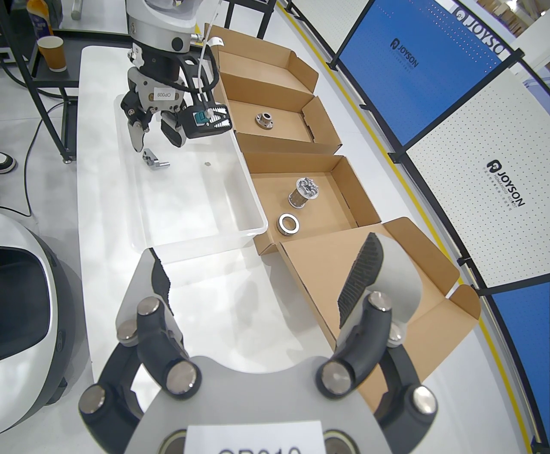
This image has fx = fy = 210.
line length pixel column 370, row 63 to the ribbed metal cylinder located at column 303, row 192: 2550 millimeters
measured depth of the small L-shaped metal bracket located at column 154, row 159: 399 millimeters
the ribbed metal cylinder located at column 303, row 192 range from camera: 477 millimeters
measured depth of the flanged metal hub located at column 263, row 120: 592 millimeters
